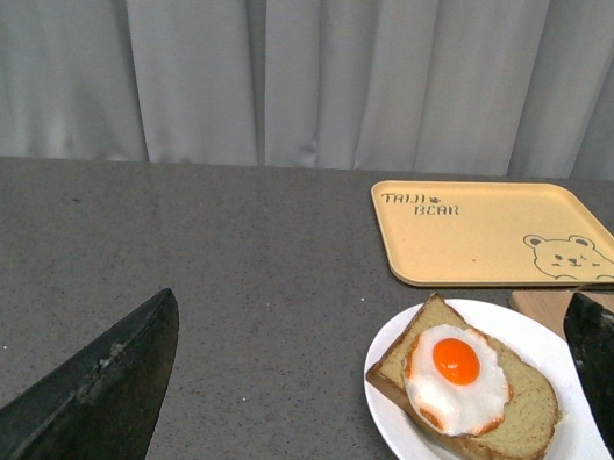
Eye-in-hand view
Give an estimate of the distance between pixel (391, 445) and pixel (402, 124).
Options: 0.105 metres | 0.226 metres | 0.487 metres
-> 0.487 metres
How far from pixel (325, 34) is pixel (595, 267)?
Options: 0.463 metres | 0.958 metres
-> 0.463 metres
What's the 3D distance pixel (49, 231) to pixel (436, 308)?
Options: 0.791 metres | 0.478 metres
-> 0.478 metres
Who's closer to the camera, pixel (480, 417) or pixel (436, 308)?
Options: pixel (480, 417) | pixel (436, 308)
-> pixel (480, 417)
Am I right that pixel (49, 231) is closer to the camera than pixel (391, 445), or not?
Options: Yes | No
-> No
